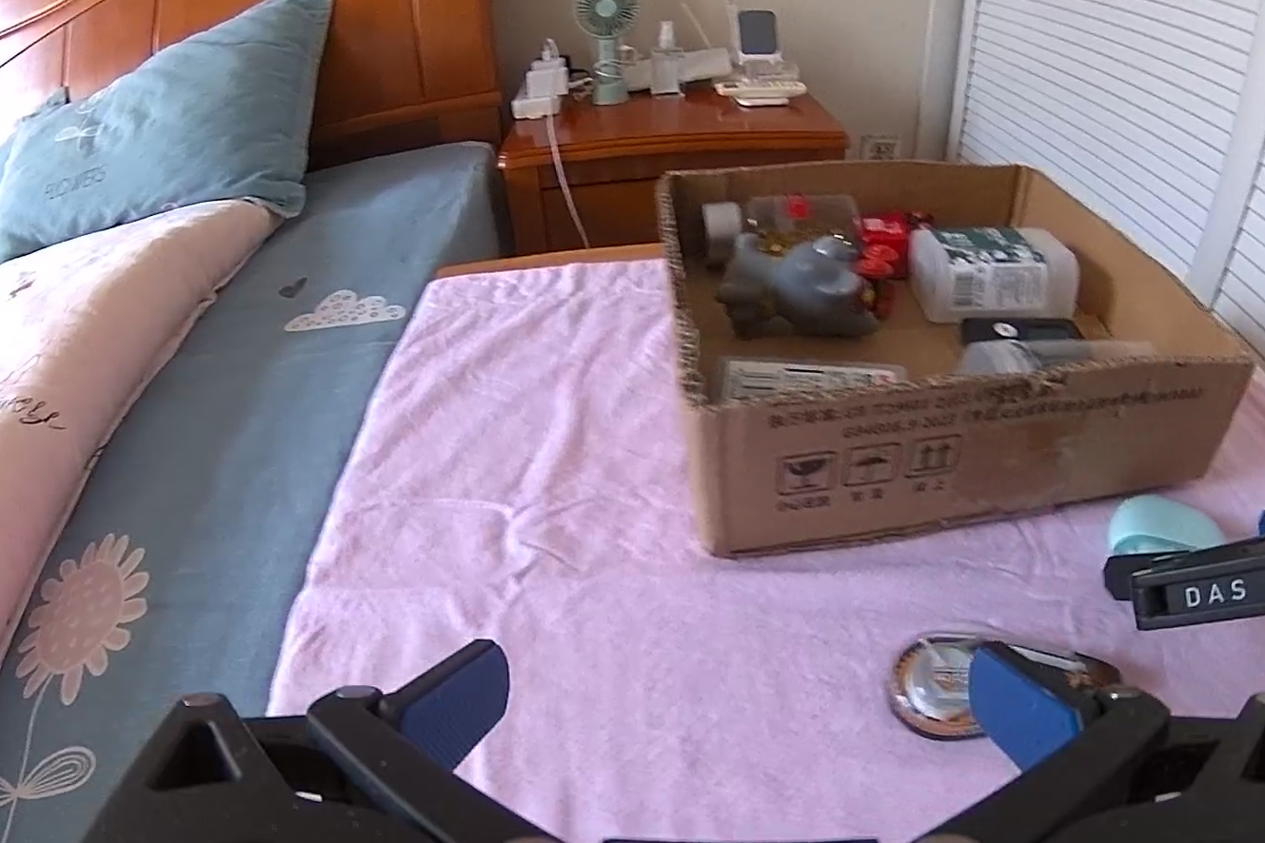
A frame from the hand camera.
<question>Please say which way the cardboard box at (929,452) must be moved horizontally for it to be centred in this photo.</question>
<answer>left</answer>
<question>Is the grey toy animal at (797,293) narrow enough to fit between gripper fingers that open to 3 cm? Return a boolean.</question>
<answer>false</answer>
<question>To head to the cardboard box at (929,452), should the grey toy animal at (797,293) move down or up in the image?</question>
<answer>down</answer>
